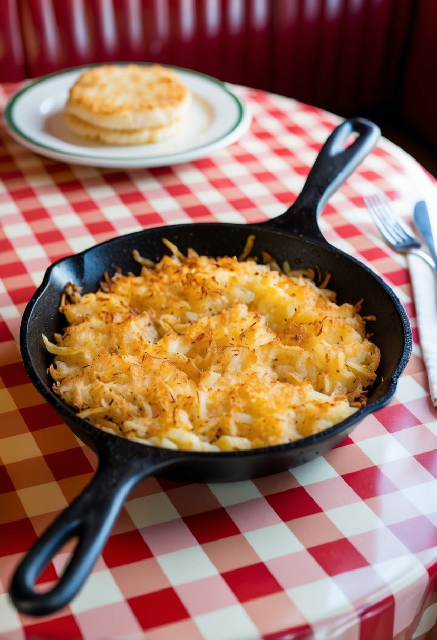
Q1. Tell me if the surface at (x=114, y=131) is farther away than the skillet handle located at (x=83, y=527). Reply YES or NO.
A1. YES

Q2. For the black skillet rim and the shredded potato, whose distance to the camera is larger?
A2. shredded potato

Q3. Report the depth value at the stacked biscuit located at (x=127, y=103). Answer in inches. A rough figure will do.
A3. 40

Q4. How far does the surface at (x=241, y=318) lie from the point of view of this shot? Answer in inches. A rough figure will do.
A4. 28

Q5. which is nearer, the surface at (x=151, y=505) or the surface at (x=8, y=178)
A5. surface at (x=151, y=505)

